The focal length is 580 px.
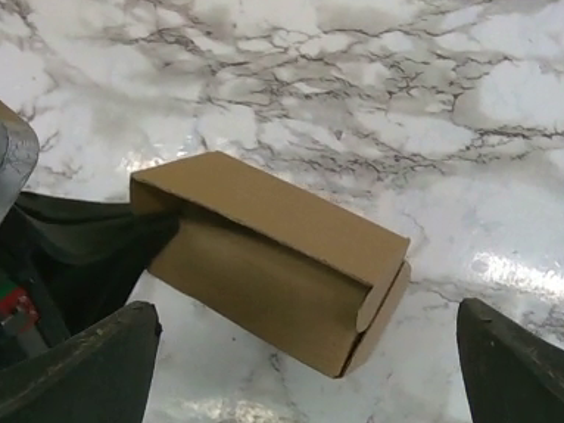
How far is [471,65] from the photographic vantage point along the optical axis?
36.7 centimetres

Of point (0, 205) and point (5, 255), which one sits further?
point (5, 255)

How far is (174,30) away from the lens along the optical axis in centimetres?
41.8

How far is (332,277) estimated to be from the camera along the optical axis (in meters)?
0.262

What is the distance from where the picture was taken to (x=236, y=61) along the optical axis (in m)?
0.403

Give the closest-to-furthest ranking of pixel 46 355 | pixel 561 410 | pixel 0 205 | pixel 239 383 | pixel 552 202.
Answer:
pixel 561 410 → pixel 46 355 → pixel 0 205 → pixel 552 202 → pixel 239 383

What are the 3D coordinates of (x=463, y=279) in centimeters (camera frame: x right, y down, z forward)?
(11.1, 4.2, 34.7)

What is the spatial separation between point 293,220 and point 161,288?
0.579ft

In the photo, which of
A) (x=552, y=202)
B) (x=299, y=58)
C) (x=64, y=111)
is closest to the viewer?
(x=552, y=202)

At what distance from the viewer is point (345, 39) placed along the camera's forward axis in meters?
0.389

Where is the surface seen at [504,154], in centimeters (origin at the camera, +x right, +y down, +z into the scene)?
(13.9, -3.6, 35.3)

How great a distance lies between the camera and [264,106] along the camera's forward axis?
0.394 m

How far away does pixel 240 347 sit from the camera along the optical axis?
0.371 m

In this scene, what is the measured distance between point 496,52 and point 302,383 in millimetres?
244

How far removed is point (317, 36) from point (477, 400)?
1.027 feet

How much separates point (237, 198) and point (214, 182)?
1.6 cm

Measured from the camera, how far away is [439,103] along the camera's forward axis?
1.205 ft

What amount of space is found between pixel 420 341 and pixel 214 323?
0.132 meters

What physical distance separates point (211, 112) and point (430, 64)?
0.150m

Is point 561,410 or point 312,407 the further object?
point 312,407

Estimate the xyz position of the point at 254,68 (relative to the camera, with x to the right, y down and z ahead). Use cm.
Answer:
(-1.8, -9.7, 40.0)

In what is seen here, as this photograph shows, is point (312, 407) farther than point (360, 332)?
Yes

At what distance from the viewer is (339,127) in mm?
380
